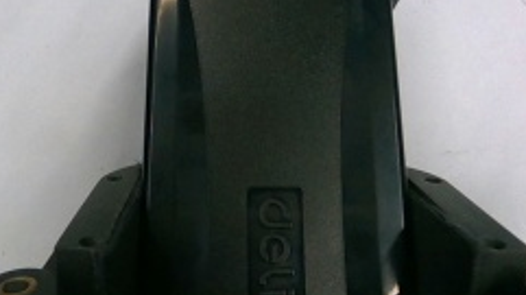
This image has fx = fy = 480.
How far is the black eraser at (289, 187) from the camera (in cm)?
8.2
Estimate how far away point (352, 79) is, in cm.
8.5
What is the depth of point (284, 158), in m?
0.08
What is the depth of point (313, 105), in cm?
8.4
